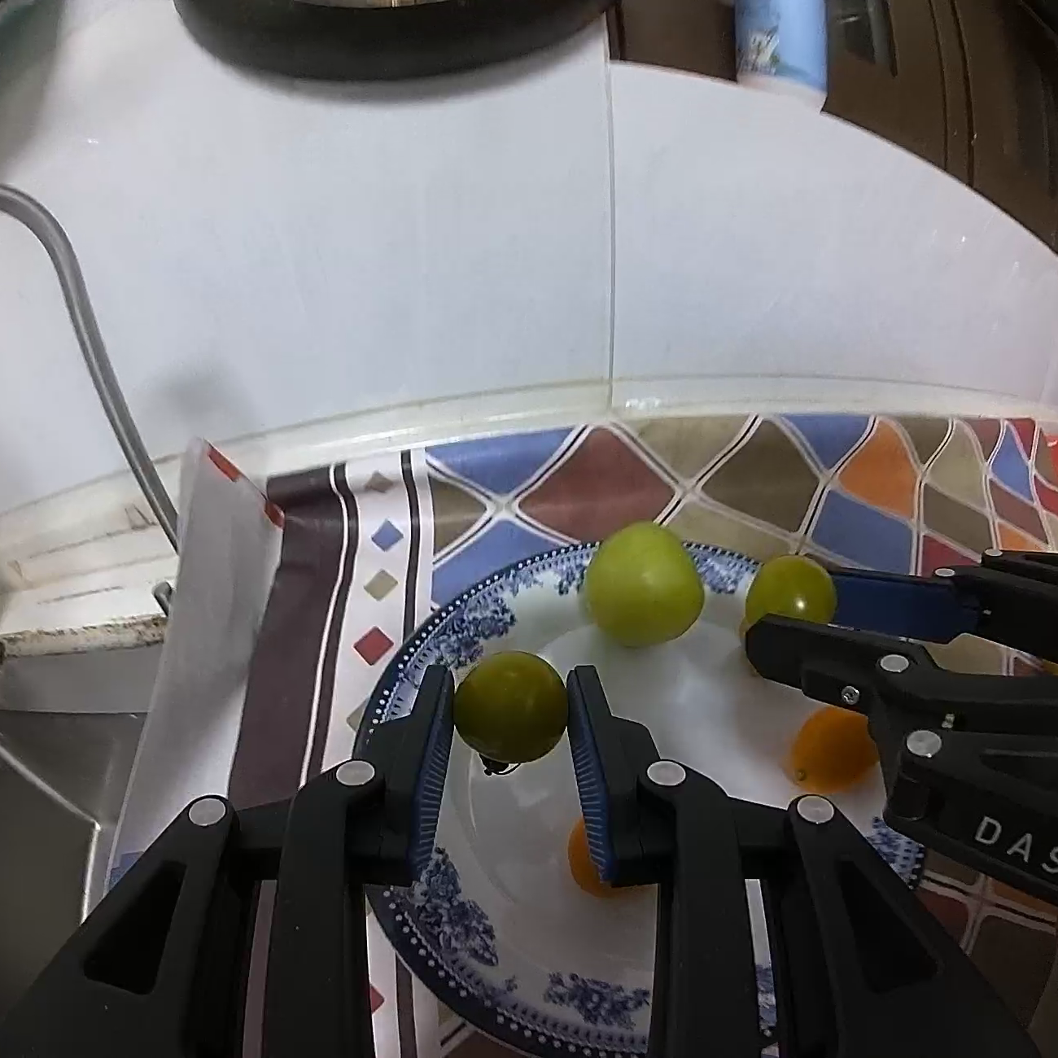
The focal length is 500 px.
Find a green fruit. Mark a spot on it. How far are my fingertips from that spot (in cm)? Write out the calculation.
Where the fingertips would meet: pixel (508, 683), depth ≈ 13.1 cm
Green fruit: pixel (510, 706), depth ≈ 10.6 cm
Ahead = object depth - fingertip depth = 10.6 - 13.1 = -2.5 cm
Right of the fingertips ≈ 0.0 cm
Down from the fingertips ≈ -0.1 cm
Distance = √(ahead² + right² + down²) = √((-2.5)² + 0.0² + (-0.1)²) = 2.5 cm
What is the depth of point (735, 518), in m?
0.27
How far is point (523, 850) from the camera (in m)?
0.14
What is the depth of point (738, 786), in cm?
15.1
